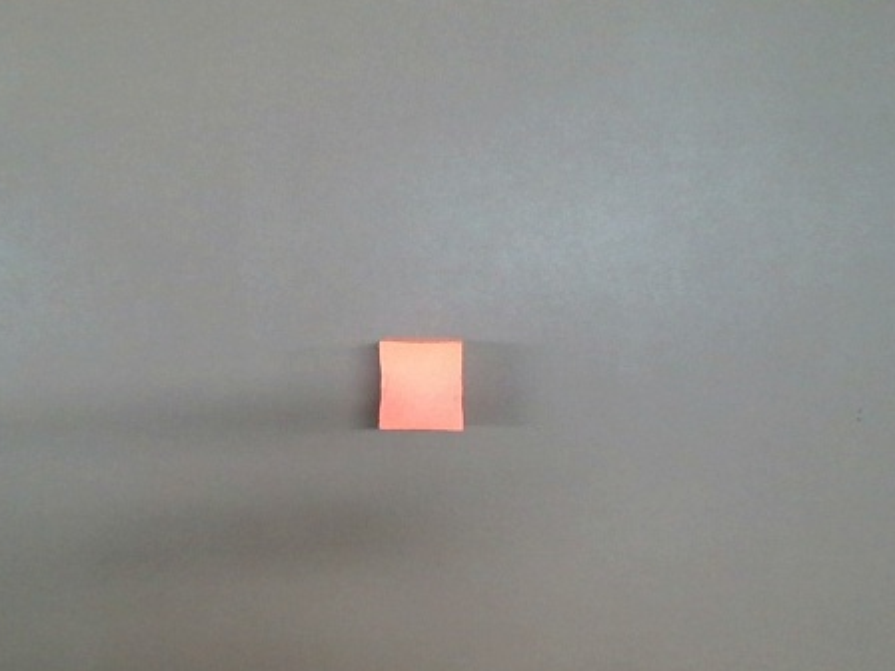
Does a 4 centimeters opening suffice to grasp the orange block near (422, 370) across its width? Write 1 for yes and 0 for no.
0

Give the depth of the orange block near (422, 370) relative to the camera. Reply in plain English.
Seen from the camera, the orange block near (422, 370) lies at a depth of 54.6 centimeters.

